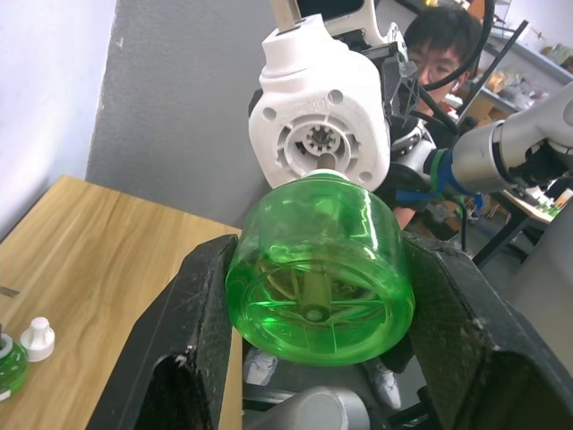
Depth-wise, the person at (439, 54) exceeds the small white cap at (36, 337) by 53.3 centimeters.
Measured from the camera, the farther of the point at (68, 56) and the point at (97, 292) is the point at (68, 56).
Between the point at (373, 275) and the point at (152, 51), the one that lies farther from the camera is the point at (152, 51).
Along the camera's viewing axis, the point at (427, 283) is 7.6 centimeters out.
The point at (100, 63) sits 58.6 centimeters from the camera.
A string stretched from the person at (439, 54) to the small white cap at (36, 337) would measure 92.1 centimeters.
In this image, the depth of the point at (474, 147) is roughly 31.4 centimeters.
